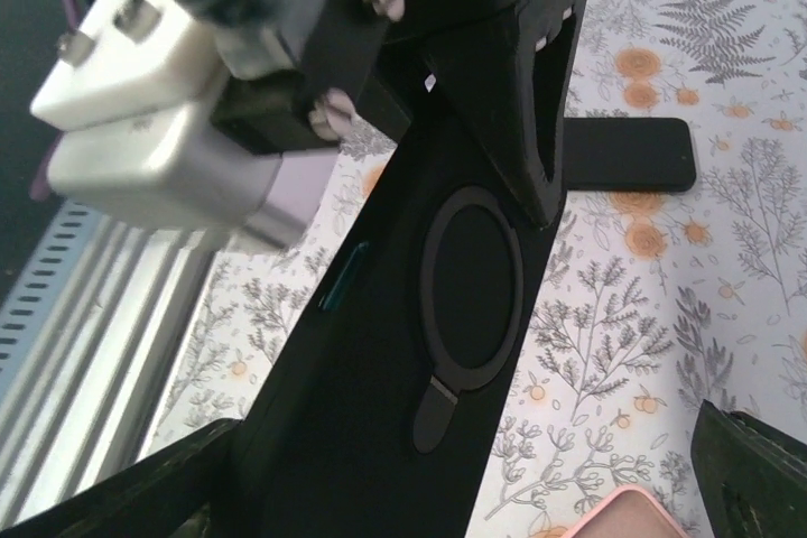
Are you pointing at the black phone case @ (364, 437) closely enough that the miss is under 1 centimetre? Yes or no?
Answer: no
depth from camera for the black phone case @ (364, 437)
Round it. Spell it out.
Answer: ten centimetres
